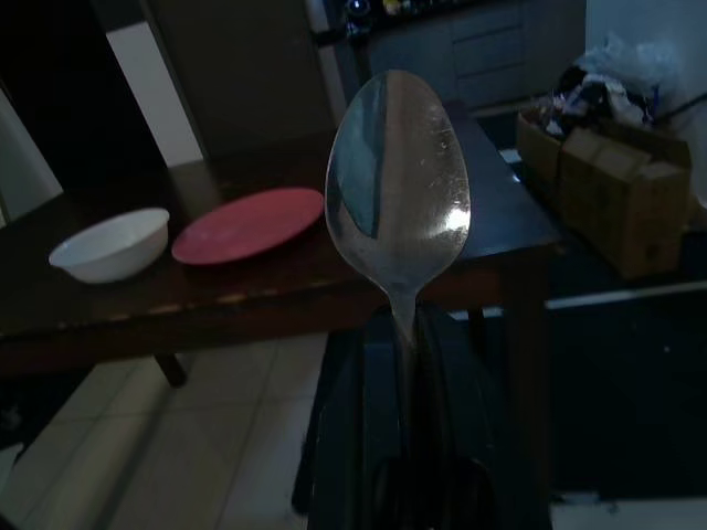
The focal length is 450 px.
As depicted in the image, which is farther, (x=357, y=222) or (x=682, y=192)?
(x=682, y=192)

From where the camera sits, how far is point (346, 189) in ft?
0.394

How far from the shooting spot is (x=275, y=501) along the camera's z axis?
973mm

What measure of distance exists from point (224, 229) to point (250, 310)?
0.662 ft

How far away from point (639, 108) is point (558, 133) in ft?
0.809

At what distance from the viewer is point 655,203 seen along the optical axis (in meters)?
1.178

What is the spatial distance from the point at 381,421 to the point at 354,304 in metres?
0.365

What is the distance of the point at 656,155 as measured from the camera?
1.221 metres

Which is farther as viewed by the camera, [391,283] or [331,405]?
[391,283]

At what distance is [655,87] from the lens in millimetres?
1398

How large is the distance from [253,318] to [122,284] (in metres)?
0.199

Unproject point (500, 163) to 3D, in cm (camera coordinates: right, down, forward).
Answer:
(18.9, -12.2, 57.7)

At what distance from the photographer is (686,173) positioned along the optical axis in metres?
1.132

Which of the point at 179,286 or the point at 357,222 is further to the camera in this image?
the point at 179,286

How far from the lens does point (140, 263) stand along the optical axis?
1.825 feet

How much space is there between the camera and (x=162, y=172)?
1035mm

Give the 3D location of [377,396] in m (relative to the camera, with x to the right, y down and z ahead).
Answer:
(0.004, 0.023, 0.073)
